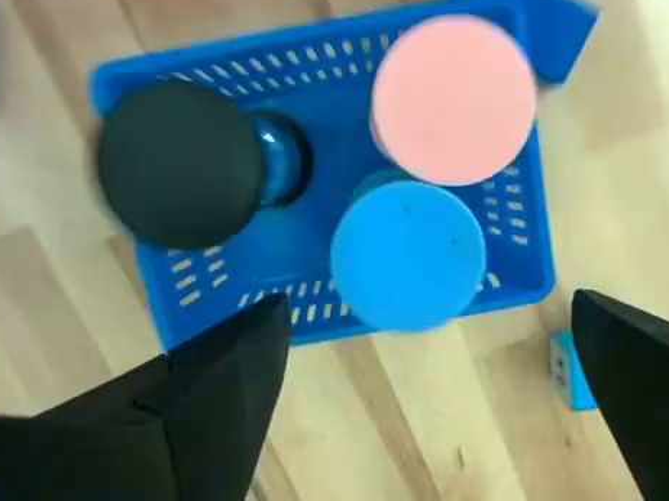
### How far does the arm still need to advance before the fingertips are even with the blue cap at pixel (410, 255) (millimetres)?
Depth-wise, along the approach, the blue cap at pixel (410, 255) lies in front of the fingers by 28 mm.

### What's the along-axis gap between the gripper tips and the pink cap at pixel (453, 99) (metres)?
In the gripper's forward direction, the gap from the tips to the pink cap at pixel (453, 99) measures 0.036 m.

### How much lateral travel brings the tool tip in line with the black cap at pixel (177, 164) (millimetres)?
The left/right gap between the gripper fingers and the black cap at pixel (177, 164) measures 70 mm left.

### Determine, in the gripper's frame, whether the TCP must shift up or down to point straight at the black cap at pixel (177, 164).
In the tool frame, pointing straight at the black cap at pixel (177, 164) requires the gripper to move up.

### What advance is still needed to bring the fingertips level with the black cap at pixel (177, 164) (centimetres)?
The remaining forward travel before the fingers are even with the black cap at pixel (177, 164) is 2.9 cm.

